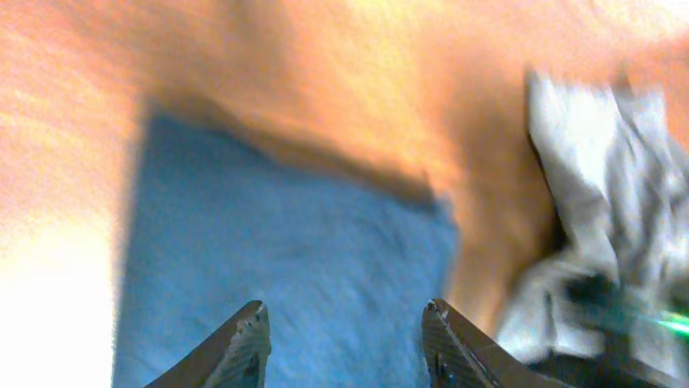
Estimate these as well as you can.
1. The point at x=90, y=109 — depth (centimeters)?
about 21.9cm
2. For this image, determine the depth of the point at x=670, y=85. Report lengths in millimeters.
about 586mm
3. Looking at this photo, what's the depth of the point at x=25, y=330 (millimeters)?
about 202mm
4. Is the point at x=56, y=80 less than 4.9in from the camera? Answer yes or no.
no
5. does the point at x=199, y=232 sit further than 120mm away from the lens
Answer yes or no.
yes
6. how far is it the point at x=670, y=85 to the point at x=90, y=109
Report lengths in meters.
about 0.809m
